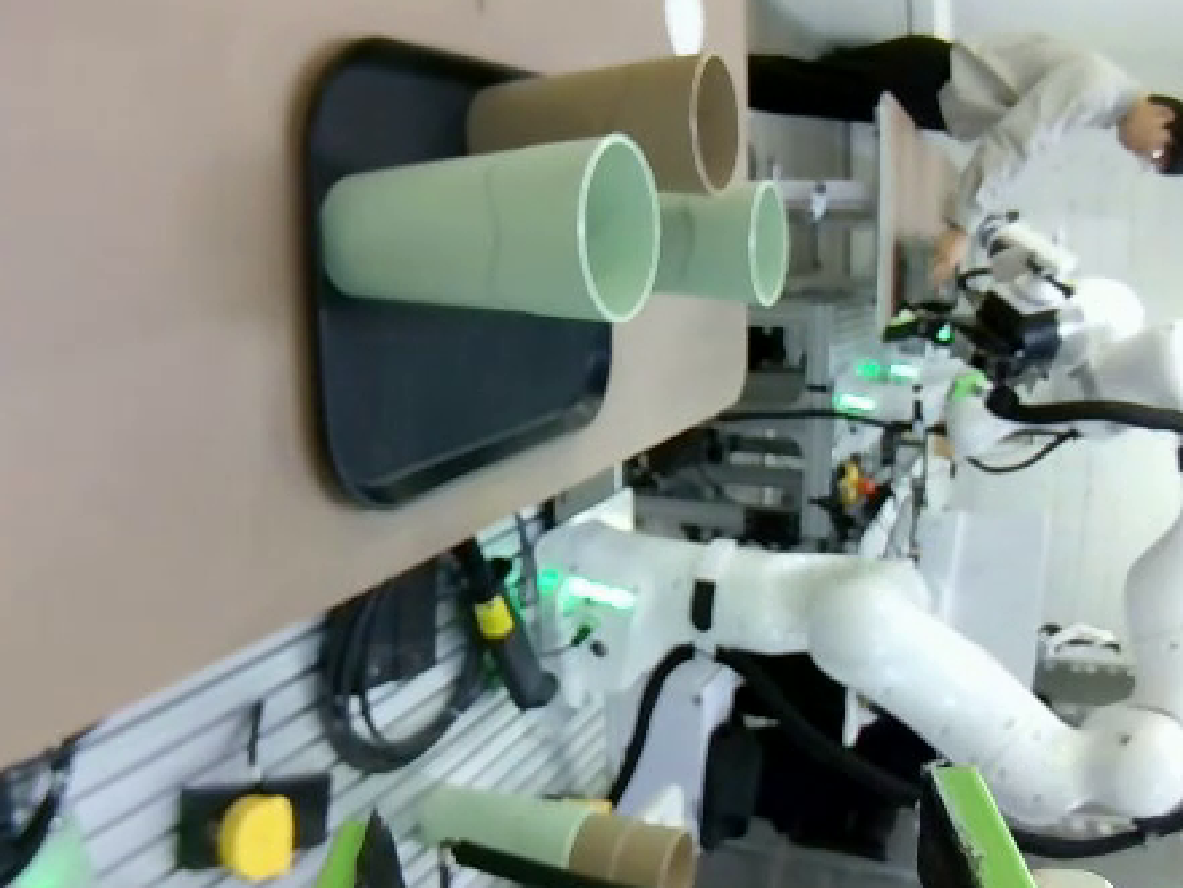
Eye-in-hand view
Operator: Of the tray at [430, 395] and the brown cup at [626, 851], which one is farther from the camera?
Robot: Of the two, the brown cup at [626, 851] and the tray at [430, 395], the farther is the brown cup.
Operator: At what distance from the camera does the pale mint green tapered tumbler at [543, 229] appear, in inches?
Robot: The pale mint green tapered tumbler at [543, 229] is at a depth of 16.3 inches.
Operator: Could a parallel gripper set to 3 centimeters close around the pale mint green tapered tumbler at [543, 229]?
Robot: No.
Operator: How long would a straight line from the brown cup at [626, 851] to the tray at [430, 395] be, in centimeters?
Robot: From the brown cup at [626, 851] to the tray at [430, 395] it is 44.5 centimeters.
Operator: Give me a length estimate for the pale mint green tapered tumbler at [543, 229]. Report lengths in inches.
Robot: Judging from the image, the pale mint green tapered tumbler at [543, 229] is about 6.7 inches long.
